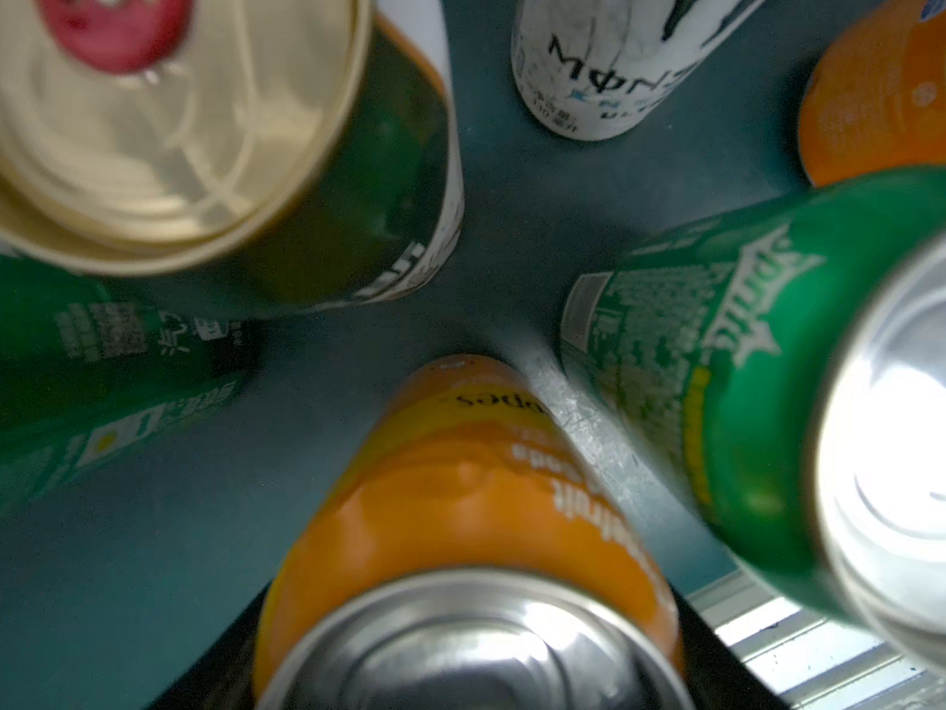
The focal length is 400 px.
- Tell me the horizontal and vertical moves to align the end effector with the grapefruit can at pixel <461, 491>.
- Go 0.001 m left and 0.045 m up.
